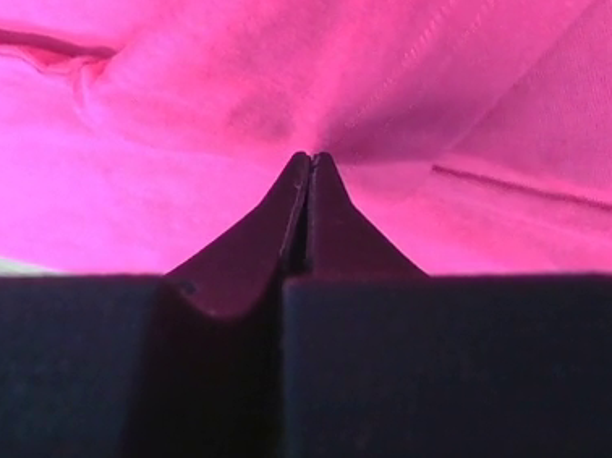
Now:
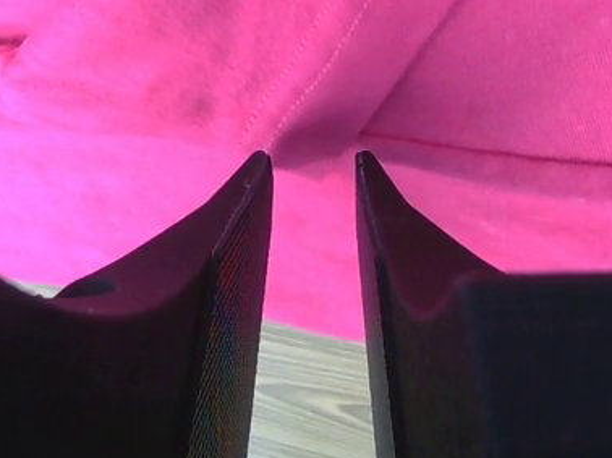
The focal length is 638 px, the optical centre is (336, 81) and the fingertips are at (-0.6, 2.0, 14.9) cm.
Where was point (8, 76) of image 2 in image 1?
[96, 91]
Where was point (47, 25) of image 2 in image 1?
[139, 47]
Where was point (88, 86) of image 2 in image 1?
[173, 106]
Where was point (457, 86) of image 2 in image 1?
[536, 132]
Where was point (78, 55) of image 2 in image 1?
[166, 77]
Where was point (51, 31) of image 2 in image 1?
[142, 53]
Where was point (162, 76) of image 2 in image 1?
[245, 102]
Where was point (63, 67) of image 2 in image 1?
[151, 87]
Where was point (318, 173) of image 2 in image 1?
[388, 202]
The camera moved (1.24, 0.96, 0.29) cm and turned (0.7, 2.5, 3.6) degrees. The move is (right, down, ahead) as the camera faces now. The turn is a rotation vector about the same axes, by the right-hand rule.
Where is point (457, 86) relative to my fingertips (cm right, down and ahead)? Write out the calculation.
In image 1: (536, 132)
Lens distortion: small
Without the rotation = (536, 132) rotated by (-0.7, -2.5, -3.6) degrees = (509, 128)
Shift in x = 509 - 457 = 52 px
Pixels from centre = 509 - 336 = 173 px
Depth = (focal length * move right - pixels from centre * move ahead) / shift = (638 * 1.24 - 173 * 0.29) / 52 = (791.12 - 50.17) / 52 = 740.95 / 52 = 14.2 cm
Right of the camera = (x - centre x) * depth / focal length = (457 - 336) * 14.2 / 638 = 2.7 cm
Down from the camera = (y - centre y) * depth / focal length = (86 - 81) * 14.2 / 638 = 0.1 cm
From the fingertips = (right, down, depth) - fingertips = (2.7, 0.1, 14.2) - (-0.6, 2.0, 14.9) = (3.3, -1.9, -0.7) cm
Between the fingers? maybe
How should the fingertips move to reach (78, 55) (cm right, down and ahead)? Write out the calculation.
In image 1: (166, 77)
Lens distortion: small
Without the rotation = (166, 77) rotated by (-0.7, -2.5, -3.6) degrees = (136, 96)
Shift in x = 136 - 78 = 58 px
Pixels from centre = 136 - 336 = -200 px
Depth = (focal length * move right - pixels from centre * move ahead) / shift = (638 * 1.24 - (-200) * 0.29) / 58 = (791.12 - (-58)) / 58 = 849.12 / 58 = 14.6 cm
Right of the camera = (x - centre x) * depth / focal length = (78 - 336) * 14.6 / 638 = -5.9 cm
Down from the camera = (y - centre y) * depth / focal length = (55 - 81) * 14.6 / 638 = -0.6 cm
From the fingertips = (right, down, depth) - fingertips = (-5.9, -0.6, 14.6) - (-0.6, 2.0, 14.9) = (-5.3, -2.6, -0.3) cm
Between the fingers? no
